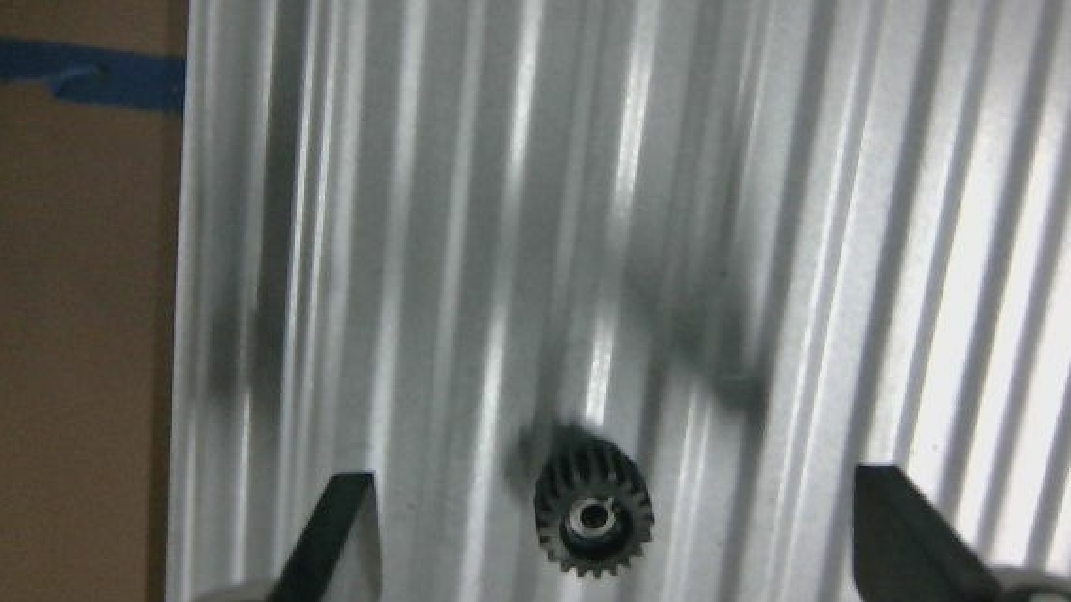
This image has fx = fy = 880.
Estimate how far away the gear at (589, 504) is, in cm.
15.3
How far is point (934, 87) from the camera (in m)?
0.158
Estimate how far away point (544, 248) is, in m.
0.161
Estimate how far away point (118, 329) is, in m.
0.163
